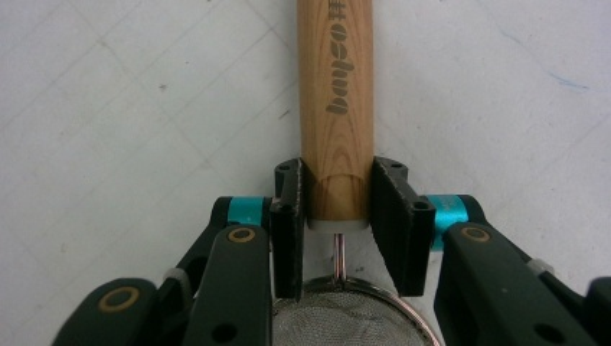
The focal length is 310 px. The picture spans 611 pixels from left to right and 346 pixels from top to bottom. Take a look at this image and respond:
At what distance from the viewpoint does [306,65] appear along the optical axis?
84 millimetres

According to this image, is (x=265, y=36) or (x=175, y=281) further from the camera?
(x=265, y=36)

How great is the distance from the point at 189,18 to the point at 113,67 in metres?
0.033

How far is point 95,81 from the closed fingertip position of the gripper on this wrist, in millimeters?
94

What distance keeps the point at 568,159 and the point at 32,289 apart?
0.196 m

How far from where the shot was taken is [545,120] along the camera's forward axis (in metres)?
0.106

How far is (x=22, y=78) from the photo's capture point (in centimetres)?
11.5

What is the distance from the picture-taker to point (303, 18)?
0.084 meters

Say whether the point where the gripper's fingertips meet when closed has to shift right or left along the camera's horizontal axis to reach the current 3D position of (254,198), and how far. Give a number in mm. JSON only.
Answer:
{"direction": "left", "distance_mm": 22}

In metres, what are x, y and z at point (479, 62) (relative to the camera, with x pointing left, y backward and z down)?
(-0.060, -0.107, -0.038)

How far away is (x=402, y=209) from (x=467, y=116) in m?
0.057

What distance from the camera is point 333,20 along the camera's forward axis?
3.19 inches

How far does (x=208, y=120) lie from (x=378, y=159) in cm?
6.2

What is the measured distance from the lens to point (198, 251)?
71 millimetres

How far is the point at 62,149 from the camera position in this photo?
11.4 cm

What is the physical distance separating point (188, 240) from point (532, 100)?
0.129 metres

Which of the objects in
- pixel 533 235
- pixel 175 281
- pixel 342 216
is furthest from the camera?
pixel 533 235

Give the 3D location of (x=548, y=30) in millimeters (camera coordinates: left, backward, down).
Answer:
(-83, -106, -48)

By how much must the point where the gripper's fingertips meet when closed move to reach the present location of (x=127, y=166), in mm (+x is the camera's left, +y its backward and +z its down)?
(73, 0, -9)

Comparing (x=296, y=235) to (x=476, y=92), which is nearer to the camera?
(x=296, y=235)

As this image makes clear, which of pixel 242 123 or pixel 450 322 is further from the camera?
pixel 242 123

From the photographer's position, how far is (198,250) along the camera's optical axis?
7.1 centimetres

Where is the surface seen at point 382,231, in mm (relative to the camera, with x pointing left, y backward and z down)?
(-20, -82, 15)

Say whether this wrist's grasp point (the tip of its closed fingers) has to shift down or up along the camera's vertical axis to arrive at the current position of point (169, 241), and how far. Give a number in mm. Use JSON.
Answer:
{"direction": "down", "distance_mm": 18}

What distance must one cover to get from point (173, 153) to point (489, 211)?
0.112 meters

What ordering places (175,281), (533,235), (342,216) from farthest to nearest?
(533,235)
(342,216)
(175,281)

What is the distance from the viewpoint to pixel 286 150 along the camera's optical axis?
0.110 metres
